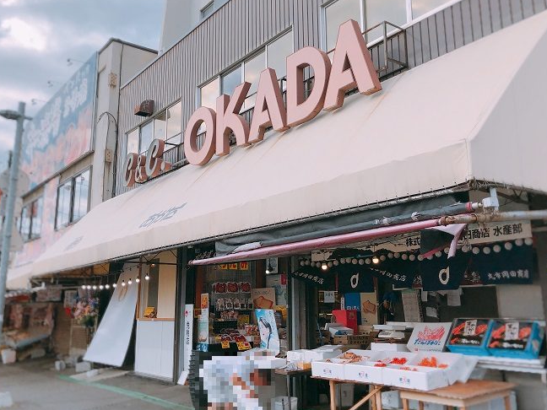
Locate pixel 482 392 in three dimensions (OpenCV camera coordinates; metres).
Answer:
(2.58, 2.32, 6.33)

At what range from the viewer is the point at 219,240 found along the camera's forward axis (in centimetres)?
870

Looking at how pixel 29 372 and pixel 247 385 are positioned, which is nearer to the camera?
pixel 247 385

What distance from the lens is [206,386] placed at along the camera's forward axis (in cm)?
792

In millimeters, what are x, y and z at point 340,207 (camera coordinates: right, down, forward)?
(870, 27, 6639)

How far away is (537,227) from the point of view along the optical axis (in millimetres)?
6615

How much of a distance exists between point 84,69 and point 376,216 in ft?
57.7

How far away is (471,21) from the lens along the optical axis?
7.40 meters

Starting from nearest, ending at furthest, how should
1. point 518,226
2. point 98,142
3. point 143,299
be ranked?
1. point 518,226
2. point 143,299
3. point 98,142

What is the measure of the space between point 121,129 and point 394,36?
11.8 metres

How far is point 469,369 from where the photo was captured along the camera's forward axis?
6962 mm

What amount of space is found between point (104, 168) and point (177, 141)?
4439 mm

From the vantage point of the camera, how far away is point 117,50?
18.7m

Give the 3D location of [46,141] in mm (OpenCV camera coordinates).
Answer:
(-10385, -2929, 23838)

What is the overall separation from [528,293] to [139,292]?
11.3 metres

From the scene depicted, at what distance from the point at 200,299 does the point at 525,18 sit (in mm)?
9819

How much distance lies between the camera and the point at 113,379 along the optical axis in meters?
14.5

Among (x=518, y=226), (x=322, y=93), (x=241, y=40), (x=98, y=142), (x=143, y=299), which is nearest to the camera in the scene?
(x=518, y=226)

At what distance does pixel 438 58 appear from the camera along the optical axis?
7.56m

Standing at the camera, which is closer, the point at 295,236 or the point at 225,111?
the point at 295,236

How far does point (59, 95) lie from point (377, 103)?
19444mm

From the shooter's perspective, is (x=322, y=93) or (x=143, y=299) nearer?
(x=322, y=93)

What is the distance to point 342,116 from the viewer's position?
8305 millimetres
